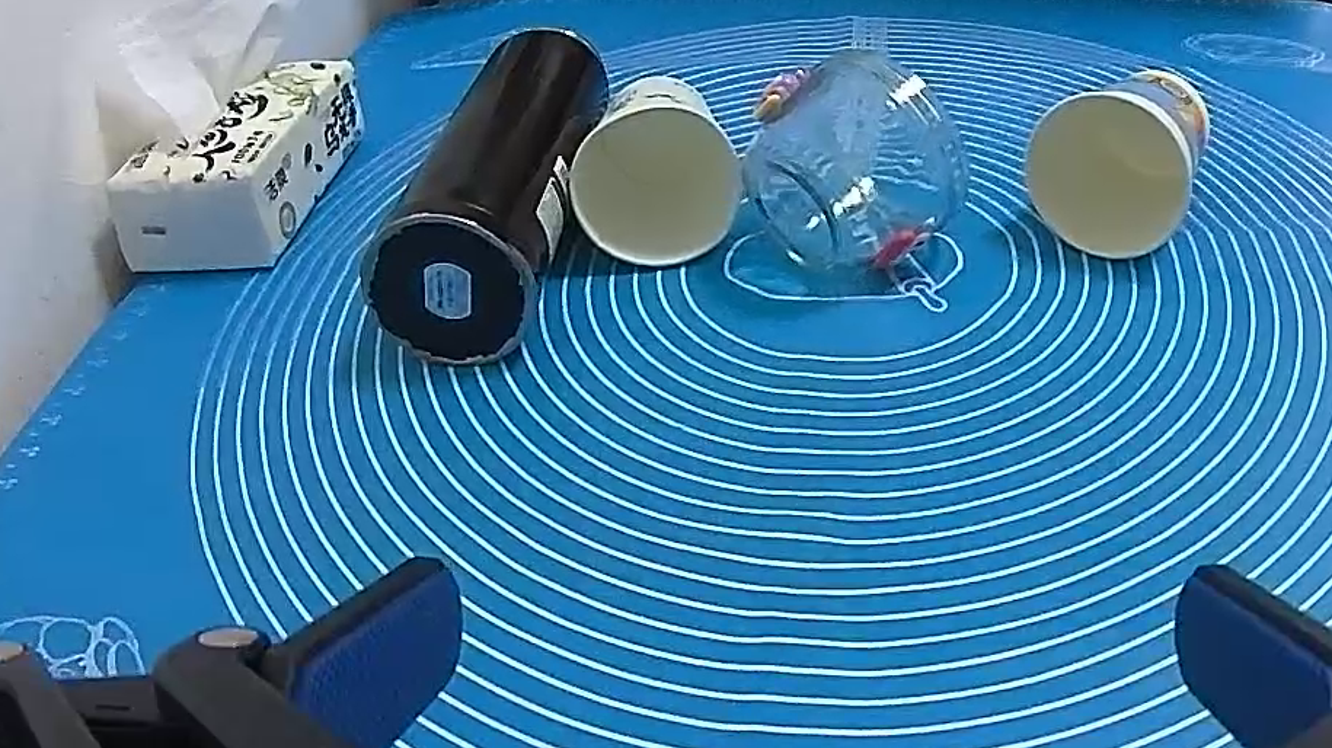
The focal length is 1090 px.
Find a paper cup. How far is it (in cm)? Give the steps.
Position in the image: (1108, 173)
Opposite edges: (1033, 138), (1192, 178)
Span in the image = sqrt((1192 - 1033)^2 + (178 - 138)^2) = 164 px
True span ≈ 6.7 cm
Distance = focal length * true span / span in the image = 1090 * 6.7 / 164 = 44.5 cm
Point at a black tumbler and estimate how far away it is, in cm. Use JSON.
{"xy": [460, 252], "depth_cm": 37.5}
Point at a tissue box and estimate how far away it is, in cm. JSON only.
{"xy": [219, 200], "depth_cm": 43.7}
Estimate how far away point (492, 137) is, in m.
0.419
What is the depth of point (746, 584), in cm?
31.3
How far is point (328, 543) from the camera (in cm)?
32.5
